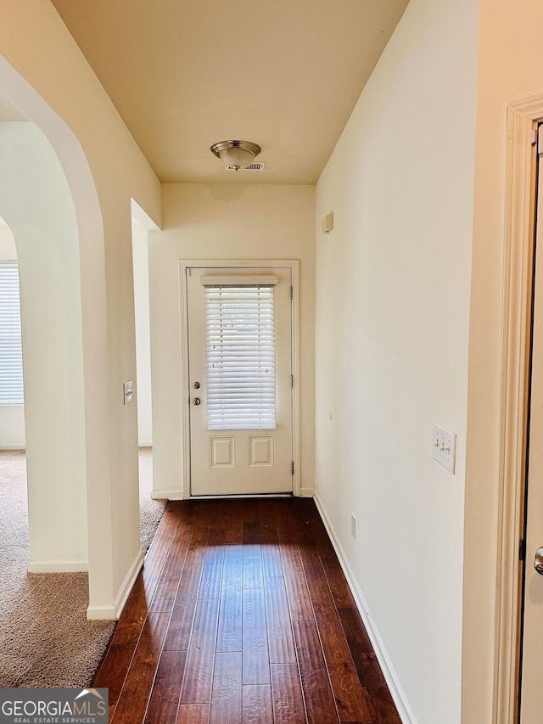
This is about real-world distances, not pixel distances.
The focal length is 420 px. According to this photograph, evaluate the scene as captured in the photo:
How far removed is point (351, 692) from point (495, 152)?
2.06 m

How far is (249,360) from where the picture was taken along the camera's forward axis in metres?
3.72

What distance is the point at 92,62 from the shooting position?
75.3 inches

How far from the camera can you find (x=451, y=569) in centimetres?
128

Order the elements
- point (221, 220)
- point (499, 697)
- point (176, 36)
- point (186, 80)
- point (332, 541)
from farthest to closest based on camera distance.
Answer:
point (221, 220), point (332, 541), point (186, 80), point (176, 36), point (499, 697)

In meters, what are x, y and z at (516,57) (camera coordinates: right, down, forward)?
(0.65, -0.81, 1.12)

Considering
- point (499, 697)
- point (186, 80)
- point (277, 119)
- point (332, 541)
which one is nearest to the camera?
point (499, 697)

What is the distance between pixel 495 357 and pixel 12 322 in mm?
5634

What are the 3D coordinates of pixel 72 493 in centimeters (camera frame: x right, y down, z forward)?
(-124, 82, 263)

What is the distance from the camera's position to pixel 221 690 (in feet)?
5.85

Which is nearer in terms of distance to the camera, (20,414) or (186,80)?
(186,80)

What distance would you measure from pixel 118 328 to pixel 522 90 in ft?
6.70

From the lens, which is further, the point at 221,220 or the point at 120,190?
the point at 221,220

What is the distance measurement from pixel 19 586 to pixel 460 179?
3.07 metres

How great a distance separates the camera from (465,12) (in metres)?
1.17

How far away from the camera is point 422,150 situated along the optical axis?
4.82 ft

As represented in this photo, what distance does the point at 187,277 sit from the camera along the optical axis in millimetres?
3666

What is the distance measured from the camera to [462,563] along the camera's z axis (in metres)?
1.22

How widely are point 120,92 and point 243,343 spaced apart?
6.68 ft

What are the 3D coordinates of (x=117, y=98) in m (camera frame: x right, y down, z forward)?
(-0.81, -1.39, 2.21)

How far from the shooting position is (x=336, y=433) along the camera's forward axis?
114 inches

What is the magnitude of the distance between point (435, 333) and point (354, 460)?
1.24m

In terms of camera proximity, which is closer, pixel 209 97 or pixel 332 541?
pixel 209 97
